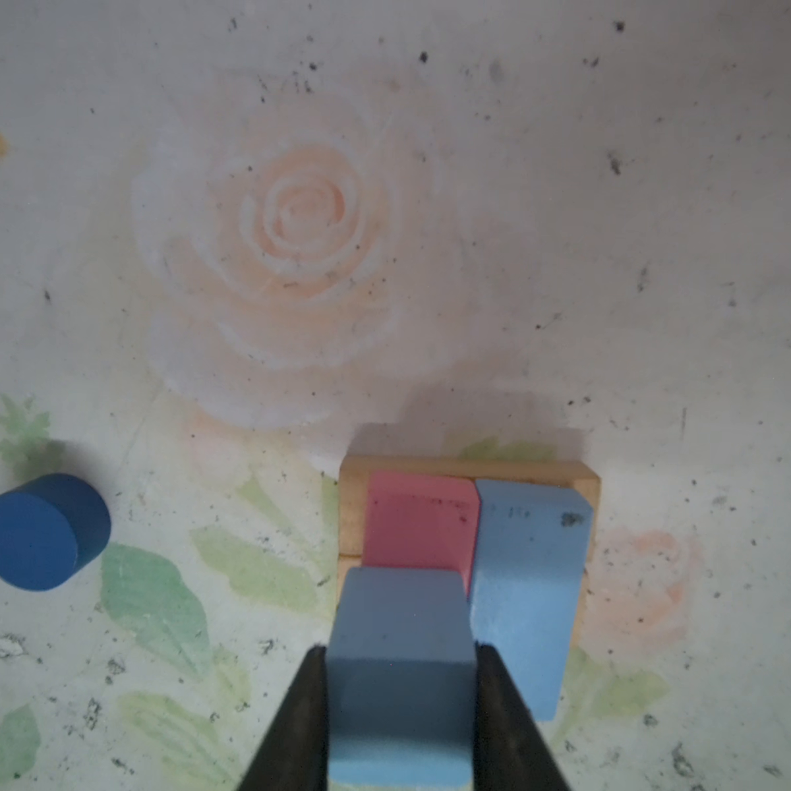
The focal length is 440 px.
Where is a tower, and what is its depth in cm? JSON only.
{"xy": [418, 528], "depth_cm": 11.3}
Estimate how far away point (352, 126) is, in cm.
12.1
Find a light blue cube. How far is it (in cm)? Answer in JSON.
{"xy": [398, 616], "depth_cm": 9.5}
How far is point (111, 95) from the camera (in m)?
0.121
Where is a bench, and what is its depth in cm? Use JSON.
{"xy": [672, 274], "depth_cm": 12.8}
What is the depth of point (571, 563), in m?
0.114
